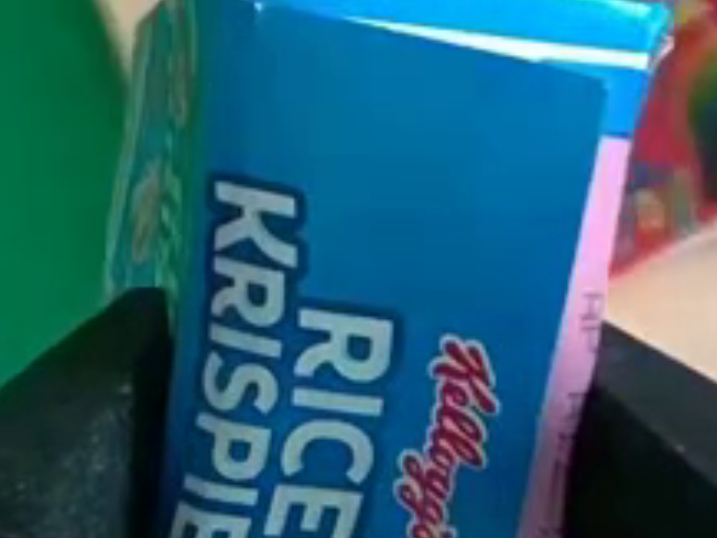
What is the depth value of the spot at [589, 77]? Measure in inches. 3 inches
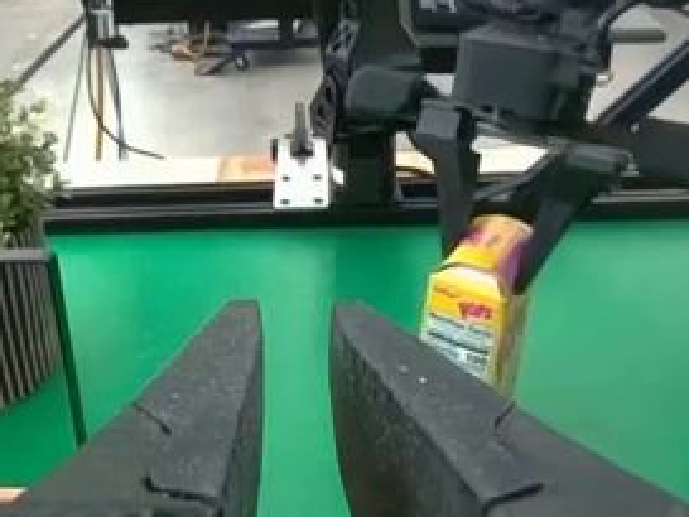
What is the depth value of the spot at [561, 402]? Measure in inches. 21 inches
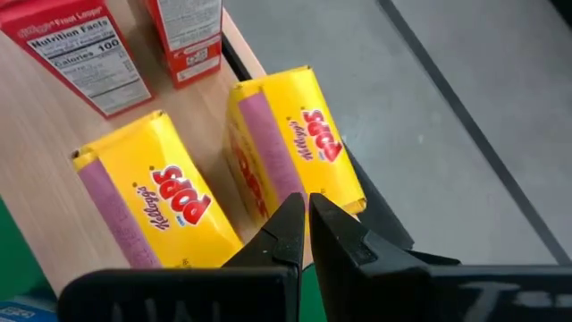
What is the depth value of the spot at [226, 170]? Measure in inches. 9 inches
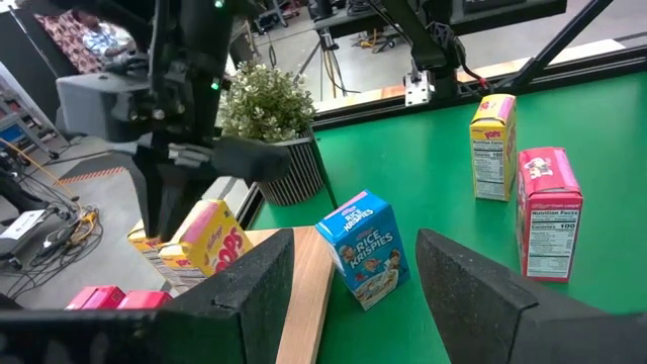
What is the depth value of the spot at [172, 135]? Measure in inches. 10 inches
